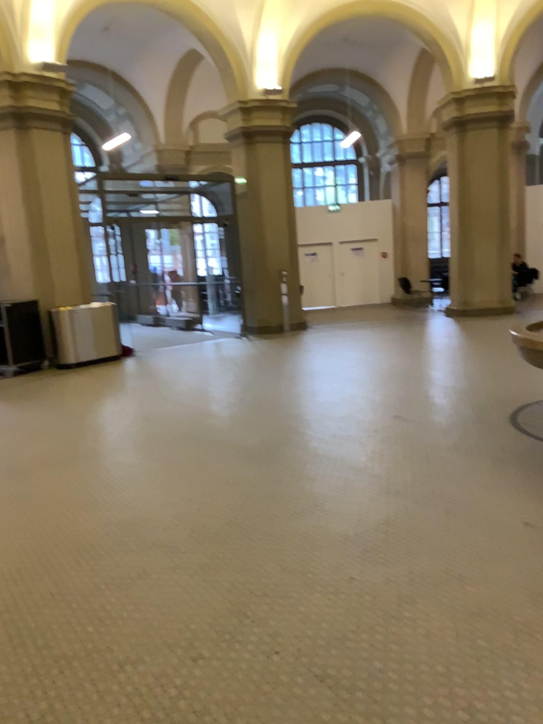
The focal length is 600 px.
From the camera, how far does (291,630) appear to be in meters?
2.46

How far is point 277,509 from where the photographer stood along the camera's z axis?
12.1 ft

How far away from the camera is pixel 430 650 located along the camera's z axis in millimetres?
2285

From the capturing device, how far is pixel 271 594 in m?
2.74

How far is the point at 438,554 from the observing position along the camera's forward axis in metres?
2.99

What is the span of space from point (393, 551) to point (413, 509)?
534 mm

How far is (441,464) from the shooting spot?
4219 millimetres

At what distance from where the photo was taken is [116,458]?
4.85 meters

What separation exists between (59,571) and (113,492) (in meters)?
1.07

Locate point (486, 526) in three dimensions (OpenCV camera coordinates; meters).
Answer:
(1.16, 0.90, 3.25)

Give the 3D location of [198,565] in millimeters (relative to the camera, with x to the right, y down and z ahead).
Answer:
(-379, 1045, 3039)

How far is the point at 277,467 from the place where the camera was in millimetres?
4449

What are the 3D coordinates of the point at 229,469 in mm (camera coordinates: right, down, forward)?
(-324, 815, 4449)

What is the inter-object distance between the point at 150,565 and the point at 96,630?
0.54 meters

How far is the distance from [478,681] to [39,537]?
250 centimetres

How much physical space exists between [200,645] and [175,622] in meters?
0.21

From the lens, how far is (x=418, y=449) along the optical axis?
4.55 metres
